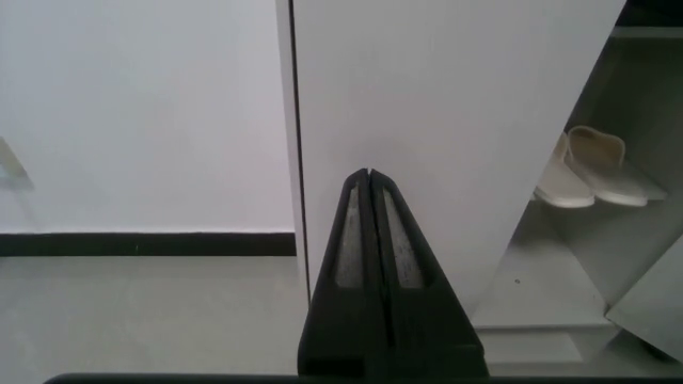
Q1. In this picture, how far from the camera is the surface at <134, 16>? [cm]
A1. 47.0 cm or so.

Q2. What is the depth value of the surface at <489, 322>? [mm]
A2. Close to 514 mm.

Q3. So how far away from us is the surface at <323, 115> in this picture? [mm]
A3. It's about 276 mm away.

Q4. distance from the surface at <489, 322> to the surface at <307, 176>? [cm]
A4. Just about 37.8 cm.

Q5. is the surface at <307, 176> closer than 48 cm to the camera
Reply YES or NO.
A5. YES

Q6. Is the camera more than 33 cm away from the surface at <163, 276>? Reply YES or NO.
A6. YES

